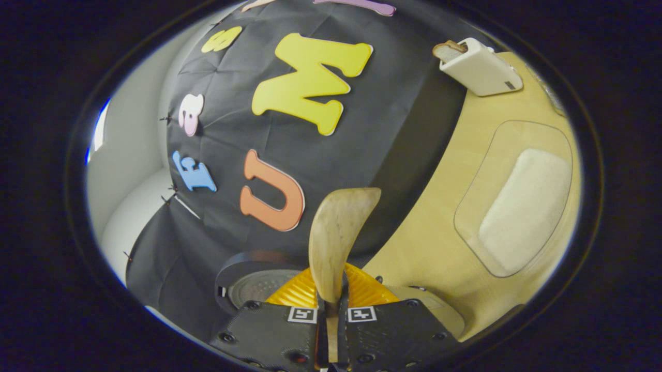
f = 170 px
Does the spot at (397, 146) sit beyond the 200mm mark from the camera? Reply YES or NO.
YES
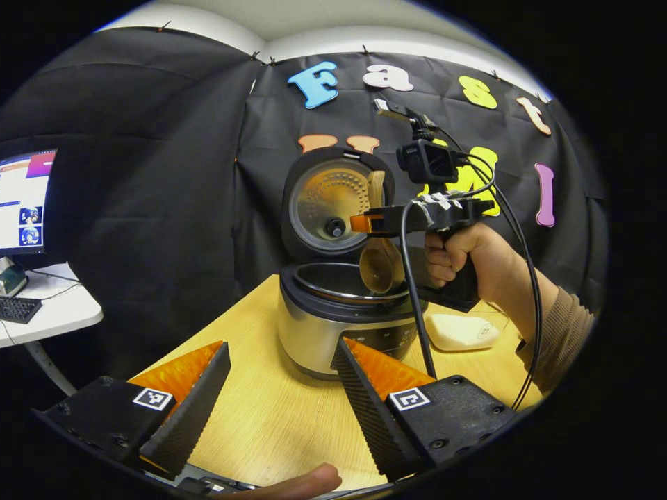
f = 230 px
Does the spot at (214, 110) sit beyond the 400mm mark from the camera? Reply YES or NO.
YES
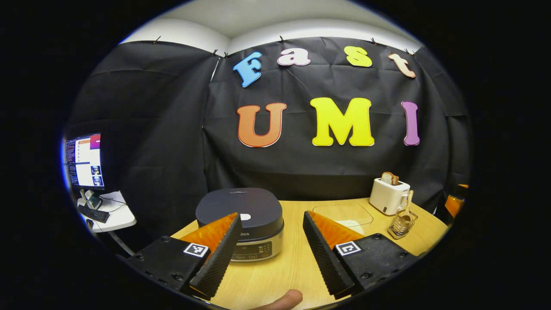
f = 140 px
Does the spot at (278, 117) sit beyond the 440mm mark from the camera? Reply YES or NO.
YES
